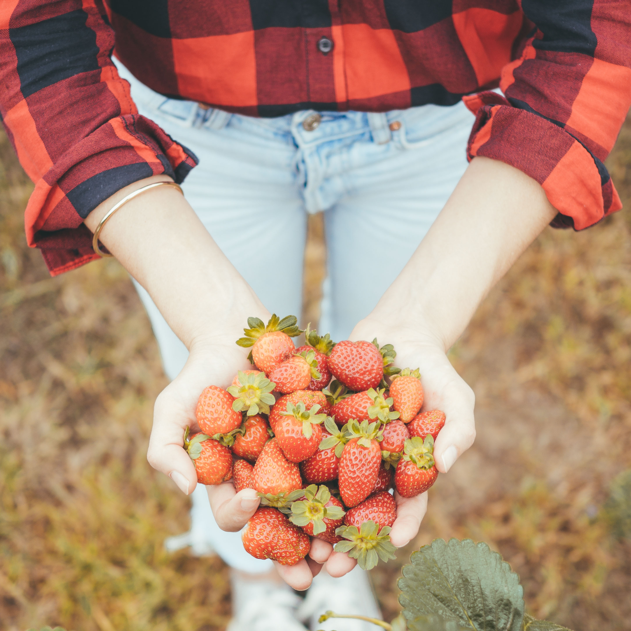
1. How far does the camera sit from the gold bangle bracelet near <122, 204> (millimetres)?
635 mm
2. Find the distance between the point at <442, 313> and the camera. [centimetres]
66.7 cm
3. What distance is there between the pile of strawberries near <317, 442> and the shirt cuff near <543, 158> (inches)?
10.3 in
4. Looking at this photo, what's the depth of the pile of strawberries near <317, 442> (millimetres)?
610 mm
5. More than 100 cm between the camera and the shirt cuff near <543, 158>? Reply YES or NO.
NO
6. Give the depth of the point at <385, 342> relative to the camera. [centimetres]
67.2 cm
